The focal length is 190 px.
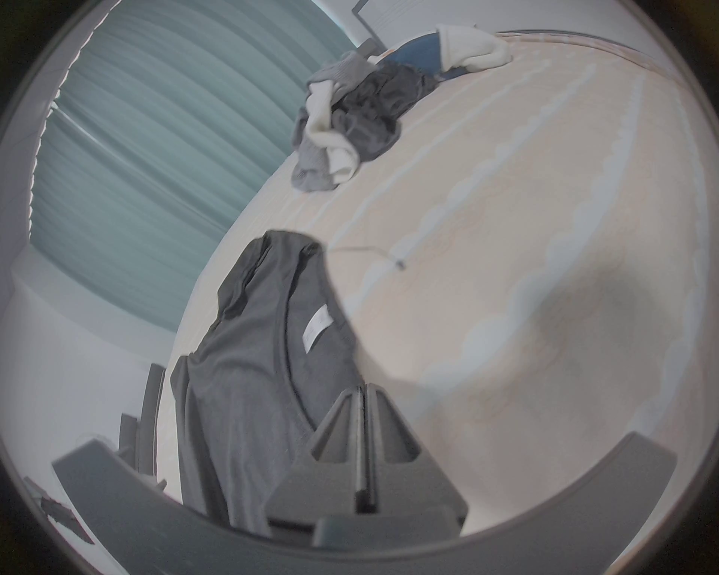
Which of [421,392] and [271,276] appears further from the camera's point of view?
[271,276]

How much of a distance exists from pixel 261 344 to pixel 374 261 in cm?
13.9

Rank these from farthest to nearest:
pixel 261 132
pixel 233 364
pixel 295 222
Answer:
pixel 261 132
pixel 295 222
pixel 233 364

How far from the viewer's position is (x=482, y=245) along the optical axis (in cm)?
9.3

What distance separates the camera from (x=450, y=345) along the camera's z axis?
0.272 ft

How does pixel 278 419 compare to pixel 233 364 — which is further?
pixel 233 364

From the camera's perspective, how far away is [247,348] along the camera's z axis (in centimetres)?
19.2

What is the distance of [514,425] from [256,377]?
0.647 feet

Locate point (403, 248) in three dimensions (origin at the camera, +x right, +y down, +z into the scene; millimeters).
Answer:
(30, -26, 127)

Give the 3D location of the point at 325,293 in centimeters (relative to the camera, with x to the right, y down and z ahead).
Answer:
(-2.6, 0.4, 14.8)

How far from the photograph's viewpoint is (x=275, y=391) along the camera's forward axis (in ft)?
0.463

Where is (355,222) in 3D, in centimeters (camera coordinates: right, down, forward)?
(-0.3, -6.1, 17.6)

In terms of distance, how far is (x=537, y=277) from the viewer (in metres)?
0.069

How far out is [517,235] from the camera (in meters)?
0.082

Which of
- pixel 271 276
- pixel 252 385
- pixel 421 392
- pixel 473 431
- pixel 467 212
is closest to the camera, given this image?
pixel 473 431

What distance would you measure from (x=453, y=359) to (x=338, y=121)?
29.6 cm

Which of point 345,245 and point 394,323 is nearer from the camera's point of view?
point 394,323

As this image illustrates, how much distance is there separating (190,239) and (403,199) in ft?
6.365

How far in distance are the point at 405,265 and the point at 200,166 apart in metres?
1.712

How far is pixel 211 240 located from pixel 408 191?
1.868 meters

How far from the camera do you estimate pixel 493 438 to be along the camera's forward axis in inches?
2.13

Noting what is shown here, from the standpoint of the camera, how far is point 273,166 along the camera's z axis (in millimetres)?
1228

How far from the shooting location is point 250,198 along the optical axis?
132.6 centimetres
